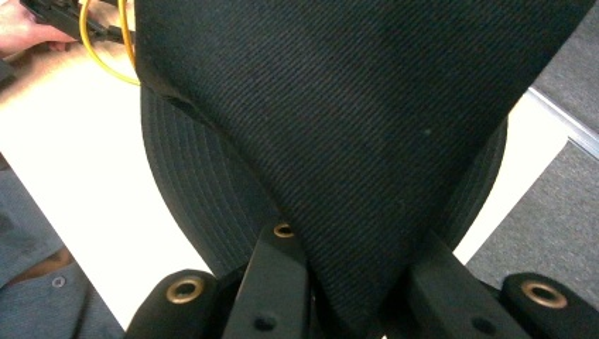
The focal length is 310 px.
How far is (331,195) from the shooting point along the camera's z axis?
0.066 metres

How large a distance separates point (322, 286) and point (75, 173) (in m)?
0.465

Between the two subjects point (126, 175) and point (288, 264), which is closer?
point (288, 264)

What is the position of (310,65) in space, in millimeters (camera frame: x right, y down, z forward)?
(2, -22, 66)

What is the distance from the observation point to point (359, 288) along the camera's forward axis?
0.067 m

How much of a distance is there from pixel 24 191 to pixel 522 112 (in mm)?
723

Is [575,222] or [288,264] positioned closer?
[288,264]

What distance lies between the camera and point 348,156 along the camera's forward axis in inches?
2.55

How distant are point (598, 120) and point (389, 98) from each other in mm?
1472

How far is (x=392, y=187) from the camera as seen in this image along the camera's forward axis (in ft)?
0.208

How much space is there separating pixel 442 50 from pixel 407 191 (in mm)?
29

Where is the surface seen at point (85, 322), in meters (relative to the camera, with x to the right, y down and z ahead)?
(-0.275, 0.198, 0.392)

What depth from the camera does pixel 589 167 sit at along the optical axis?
1042 mm

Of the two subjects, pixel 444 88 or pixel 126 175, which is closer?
pixel 444 88

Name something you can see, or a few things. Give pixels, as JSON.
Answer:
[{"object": "brim", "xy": [197, 212]}]

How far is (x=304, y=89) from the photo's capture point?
0.067 metres

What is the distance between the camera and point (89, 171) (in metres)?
0.416

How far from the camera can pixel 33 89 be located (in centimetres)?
45.6
